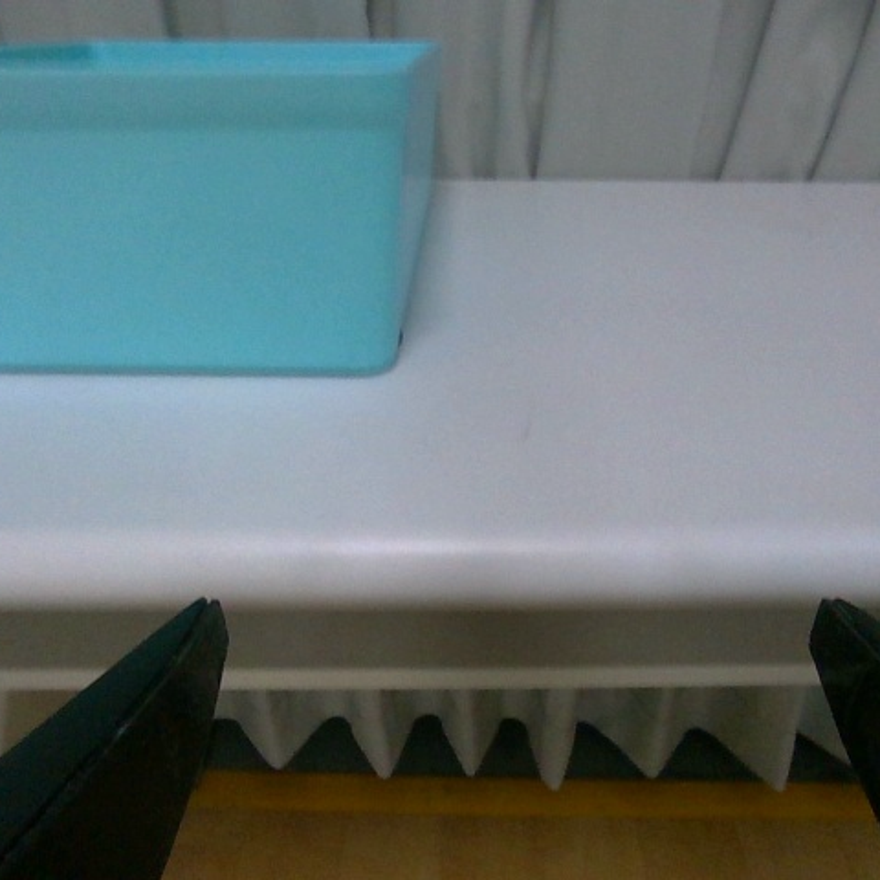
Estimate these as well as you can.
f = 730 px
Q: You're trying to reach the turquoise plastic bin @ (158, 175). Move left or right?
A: Left
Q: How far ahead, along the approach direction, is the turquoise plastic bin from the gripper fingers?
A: 194 mm
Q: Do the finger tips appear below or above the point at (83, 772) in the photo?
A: Above
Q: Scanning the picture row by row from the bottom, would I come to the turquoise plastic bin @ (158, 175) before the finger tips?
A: No
